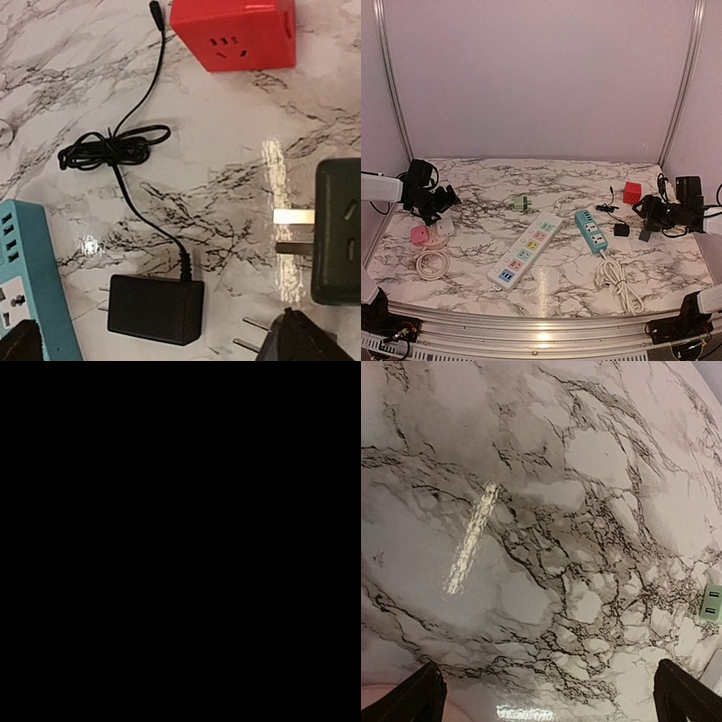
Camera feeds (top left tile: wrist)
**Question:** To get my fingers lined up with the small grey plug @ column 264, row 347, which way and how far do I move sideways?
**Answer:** Looks like 5.0 cm right.

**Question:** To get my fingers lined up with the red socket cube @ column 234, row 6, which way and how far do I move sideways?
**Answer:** Looks like 4.0 cm right.

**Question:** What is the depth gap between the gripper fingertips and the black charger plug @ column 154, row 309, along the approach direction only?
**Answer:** That'd be 6.0 cm.

